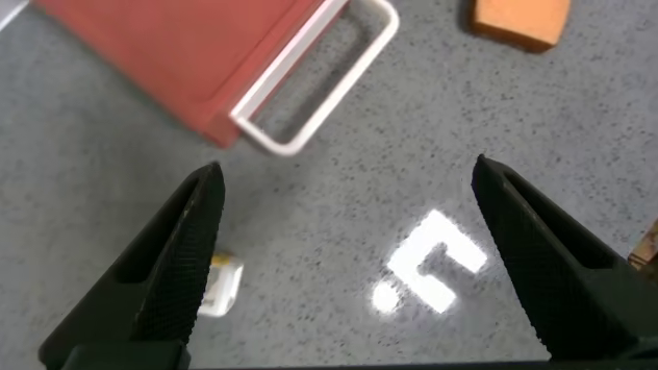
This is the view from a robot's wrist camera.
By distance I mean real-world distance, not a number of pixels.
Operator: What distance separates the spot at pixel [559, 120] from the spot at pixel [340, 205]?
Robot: about 8.7 inches
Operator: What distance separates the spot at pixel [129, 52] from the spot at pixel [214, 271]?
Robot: about 6.3 inches
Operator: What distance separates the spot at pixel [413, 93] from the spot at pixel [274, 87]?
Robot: about 4.9 inches
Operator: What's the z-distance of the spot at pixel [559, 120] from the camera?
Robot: about 12.4 inches
